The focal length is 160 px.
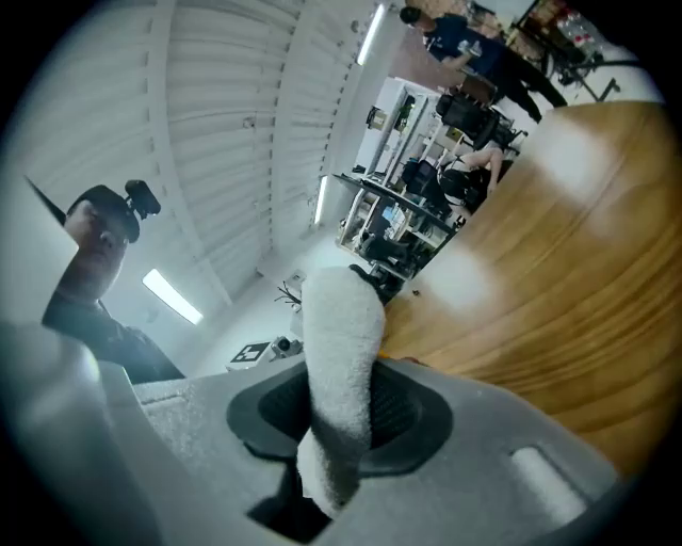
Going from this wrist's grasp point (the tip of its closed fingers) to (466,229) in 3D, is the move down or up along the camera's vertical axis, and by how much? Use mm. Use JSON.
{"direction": "up", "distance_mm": 180}

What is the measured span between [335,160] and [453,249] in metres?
3.712

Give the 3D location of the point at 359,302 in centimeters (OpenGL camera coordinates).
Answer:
(0.8, -1.4, -7.5)

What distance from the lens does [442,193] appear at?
184.4 centimetres

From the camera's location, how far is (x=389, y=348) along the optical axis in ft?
1.592

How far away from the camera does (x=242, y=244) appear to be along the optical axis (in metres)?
2.531

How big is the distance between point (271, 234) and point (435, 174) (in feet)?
10.038

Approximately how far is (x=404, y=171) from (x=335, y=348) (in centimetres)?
257.8

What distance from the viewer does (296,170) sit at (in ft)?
8.693

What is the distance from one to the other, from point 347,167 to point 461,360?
434.6 centimetres

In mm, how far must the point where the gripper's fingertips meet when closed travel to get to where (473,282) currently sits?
312

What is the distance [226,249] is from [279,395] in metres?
2.878

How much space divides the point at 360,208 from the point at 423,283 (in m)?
3.552

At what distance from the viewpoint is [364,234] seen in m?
2.442

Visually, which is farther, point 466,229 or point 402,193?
point 402,193

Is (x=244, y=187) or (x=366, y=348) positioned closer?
(x=366, y=348)

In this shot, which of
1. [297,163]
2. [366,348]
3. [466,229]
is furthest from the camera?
[297,163]

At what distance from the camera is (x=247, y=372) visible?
0.073 m

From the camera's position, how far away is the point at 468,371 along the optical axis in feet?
0.561

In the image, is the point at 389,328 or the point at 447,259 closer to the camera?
the point at 447,259

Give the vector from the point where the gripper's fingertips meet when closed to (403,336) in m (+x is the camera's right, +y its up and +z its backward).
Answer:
(0.184, -0.133, -0.335)

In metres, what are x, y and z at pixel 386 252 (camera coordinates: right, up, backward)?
(0.658, 0.322, -2.393)

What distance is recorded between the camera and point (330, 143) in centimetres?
282.8

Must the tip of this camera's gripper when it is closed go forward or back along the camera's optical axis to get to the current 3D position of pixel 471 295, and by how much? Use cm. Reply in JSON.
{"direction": "forward", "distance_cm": 14.9}

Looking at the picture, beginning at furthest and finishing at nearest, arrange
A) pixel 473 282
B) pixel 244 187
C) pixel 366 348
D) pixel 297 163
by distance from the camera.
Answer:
pixel 297 163
pixel 244 187
pixel 473 282
pixel 366 348

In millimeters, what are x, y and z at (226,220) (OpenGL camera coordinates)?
(-1667, 761, -1954)

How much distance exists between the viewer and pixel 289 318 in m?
2.872
